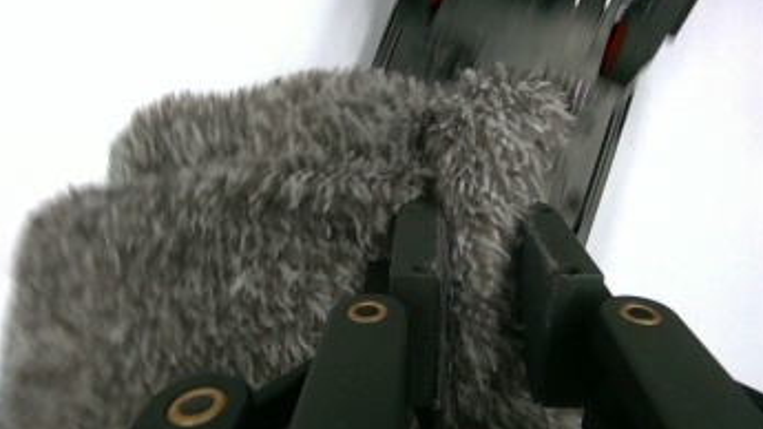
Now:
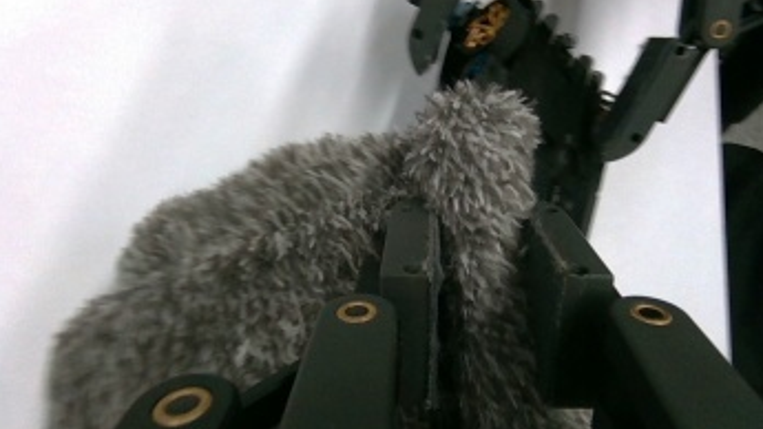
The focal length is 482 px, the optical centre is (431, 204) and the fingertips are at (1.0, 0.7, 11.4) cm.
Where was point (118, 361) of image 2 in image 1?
[96, 260]
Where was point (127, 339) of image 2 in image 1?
[110, 240]
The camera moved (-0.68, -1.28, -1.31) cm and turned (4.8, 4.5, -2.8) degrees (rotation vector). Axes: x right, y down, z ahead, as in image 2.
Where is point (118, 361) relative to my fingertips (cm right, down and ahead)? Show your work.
In image 1: (96, 260)
Lens distortion: small
With the camera's turn undone = (96, 260) rotated by (-4.8, -4.5, 2.8) degrees = (28, 287)
Disparity in x = 28 − 118 = -90 px
Pixels from centre = 28 − 431 = -403 px
Depth = (focal length × move right − pixels from centre × move ahead) ÷ disparity = (482 × (-0.68) − (-403) × (-1.31)) ÷ (-90) = (-327.76 − 527.93) ÷ (-90) = -855.69 ÷ (-90) = 9.5 cm
Right of the camera = (x − centre x) × depth ÷ focal length = (118 − 431) × 9.5 ÷ 482 = -6.2 cm
Down from the camera = (y − centre y) × depth ÷ focal length = (361 − 204) × 9.5 ÷ 482 = 3.1 cm
Offset = (right, down, depth) − fingertips = (-6.2, 3.1, 9.5) − (1.0, 0.7, 11.4) = (-7.2, 2.4, -1.9) cm
Between the fingers? no
